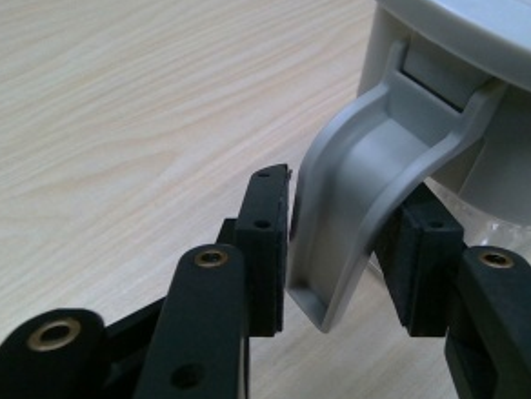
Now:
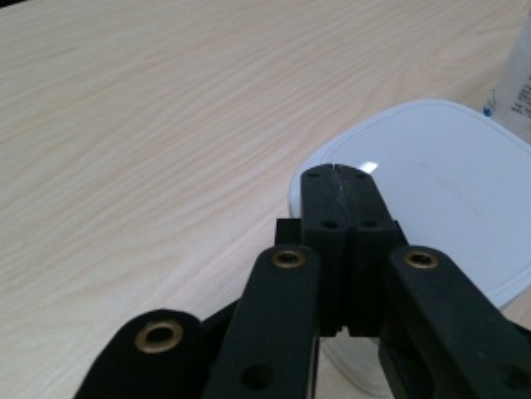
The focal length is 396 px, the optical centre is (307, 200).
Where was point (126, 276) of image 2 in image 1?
[112, 170]
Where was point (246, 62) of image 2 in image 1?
out of view
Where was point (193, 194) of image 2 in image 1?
[197, 90]
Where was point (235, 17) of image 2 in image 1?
out of view
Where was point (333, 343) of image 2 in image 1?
hidden
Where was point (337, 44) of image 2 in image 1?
out of view
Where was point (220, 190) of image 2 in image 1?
[230, 88]
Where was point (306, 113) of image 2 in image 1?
[330, 19]
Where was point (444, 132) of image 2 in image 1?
out of view
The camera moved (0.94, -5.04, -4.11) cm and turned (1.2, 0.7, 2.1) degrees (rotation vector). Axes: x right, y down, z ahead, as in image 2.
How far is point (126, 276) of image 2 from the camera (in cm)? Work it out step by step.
Match in image 1: (112, 170)
Lens distortion: small
Without the rotation = (112, 170) rotated by (-1.2, -0.7, -2.1) degrees = (105, 185)
Disparity in y = 185 − 276 = -91 px
Pixels from centre = 185 − 200 = -15 px
Depth = (focal length × move down − pixels from centre × move ahead) / disparity = (396 × (-5.04) − (-15) × (-4.11)) / (-91) = (-1995.84 − 61.65) / (-91) = -2057.49 / (-91) = 22.6 cm
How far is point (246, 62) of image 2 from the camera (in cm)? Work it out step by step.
Match in image 1: out of view, so can't triangulate
Depth ≈ 35.2 cm
